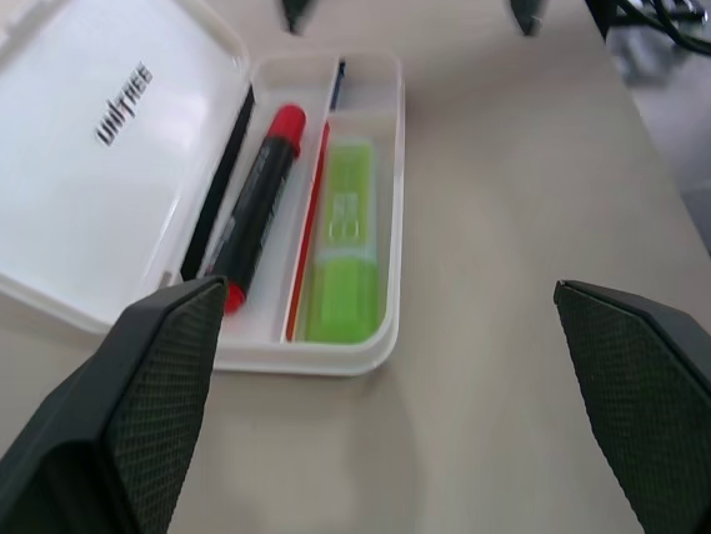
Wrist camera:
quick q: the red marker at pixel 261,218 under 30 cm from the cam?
Yep.
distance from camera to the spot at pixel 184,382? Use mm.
About 79 mm.
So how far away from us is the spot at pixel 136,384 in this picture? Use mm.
About 64 mm.
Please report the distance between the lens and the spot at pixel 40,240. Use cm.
About 16.5 cm.
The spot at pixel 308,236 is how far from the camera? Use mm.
About 211 mm.
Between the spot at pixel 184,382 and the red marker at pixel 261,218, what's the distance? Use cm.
About 14.0 cm.
